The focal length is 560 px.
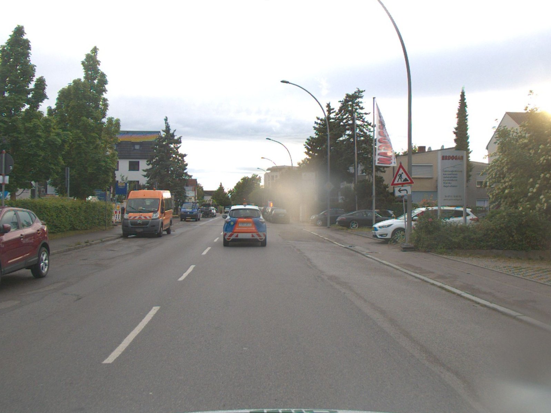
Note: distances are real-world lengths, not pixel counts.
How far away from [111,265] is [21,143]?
9896 mm

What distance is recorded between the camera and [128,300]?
9.37 meters

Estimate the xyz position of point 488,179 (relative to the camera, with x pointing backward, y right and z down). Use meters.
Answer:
(-25.85, 9.81, -1.20)

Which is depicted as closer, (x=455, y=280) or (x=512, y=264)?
(x=455, y=280)

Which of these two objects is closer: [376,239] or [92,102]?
[376,239]

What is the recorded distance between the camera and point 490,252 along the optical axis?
1875cm

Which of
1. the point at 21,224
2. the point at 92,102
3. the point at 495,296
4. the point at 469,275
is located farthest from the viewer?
the point at 92,102

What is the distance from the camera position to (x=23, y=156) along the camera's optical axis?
24505 millimetres

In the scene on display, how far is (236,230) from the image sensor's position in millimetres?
20884

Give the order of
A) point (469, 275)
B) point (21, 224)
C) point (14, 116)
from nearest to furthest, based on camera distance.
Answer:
point (21, 224), point (469, 275), point (14, 116)

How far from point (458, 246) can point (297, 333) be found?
13.3m

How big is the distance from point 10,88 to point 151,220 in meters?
9.19

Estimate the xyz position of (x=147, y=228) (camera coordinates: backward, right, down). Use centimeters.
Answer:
(-2875, -664, 109)

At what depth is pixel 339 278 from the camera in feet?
39.9

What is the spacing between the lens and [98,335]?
6.68 metres

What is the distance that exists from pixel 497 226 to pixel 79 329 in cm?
1554

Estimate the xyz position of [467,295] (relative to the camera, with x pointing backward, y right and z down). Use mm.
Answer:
(-10128, 3465, 1531)

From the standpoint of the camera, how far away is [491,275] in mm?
12396

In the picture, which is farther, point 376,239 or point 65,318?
point 376,239

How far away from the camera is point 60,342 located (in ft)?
21.1

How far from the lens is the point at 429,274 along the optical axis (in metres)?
12.8

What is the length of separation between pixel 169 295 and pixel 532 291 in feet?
21.4

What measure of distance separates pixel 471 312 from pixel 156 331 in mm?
4671
